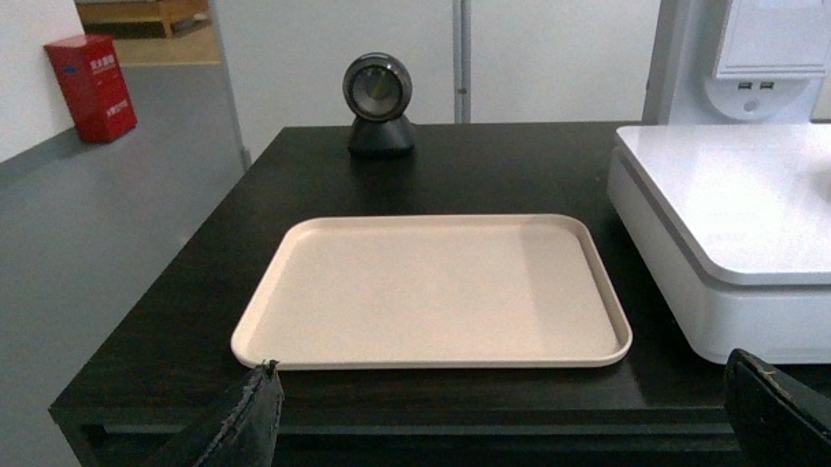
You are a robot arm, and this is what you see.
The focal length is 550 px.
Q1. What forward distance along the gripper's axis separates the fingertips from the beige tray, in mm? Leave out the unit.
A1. 314

